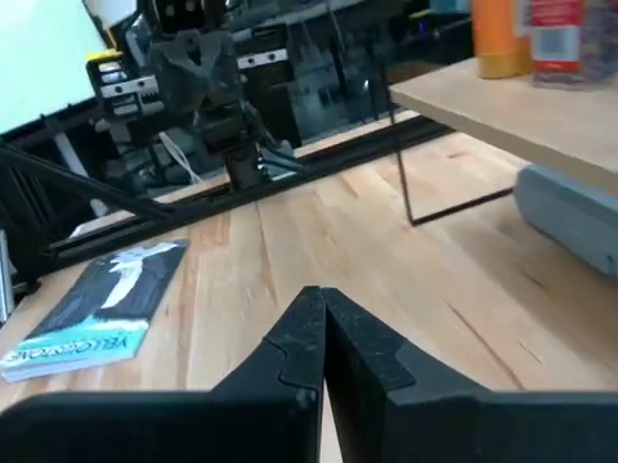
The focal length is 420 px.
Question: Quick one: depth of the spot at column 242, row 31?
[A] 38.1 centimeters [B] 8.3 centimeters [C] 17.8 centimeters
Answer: A

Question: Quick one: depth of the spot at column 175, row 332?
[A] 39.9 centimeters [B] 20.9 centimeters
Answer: A

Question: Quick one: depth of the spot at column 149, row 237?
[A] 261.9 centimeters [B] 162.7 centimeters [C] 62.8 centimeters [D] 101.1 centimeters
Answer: C

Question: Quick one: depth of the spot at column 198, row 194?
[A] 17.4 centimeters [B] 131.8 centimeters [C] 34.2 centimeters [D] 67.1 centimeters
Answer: D

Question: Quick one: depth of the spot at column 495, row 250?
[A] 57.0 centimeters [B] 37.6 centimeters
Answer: B

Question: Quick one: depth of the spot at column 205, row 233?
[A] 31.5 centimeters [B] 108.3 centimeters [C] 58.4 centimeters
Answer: C

